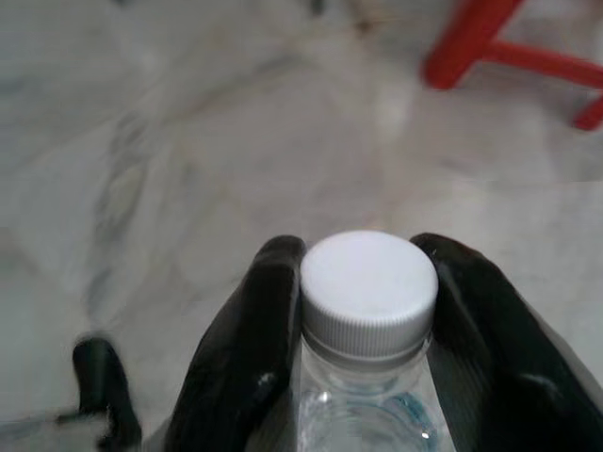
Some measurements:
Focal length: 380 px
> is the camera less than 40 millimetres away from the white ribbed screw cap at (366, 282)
No
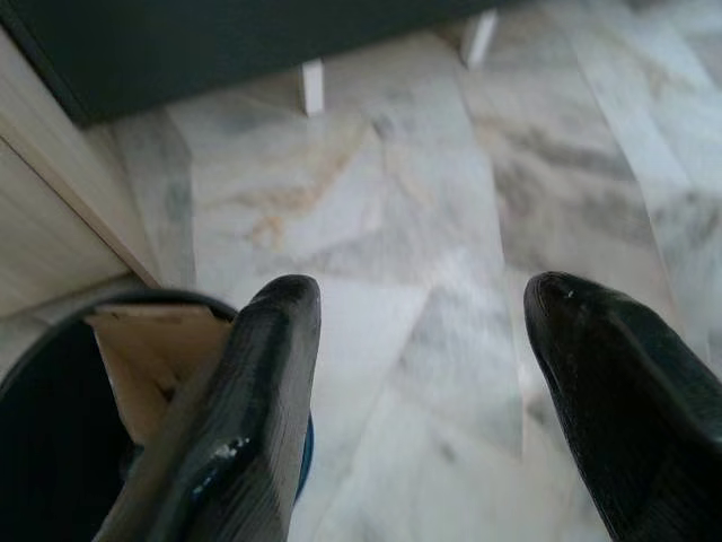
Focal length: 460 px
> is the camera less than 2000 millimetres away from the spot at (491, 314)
Yes
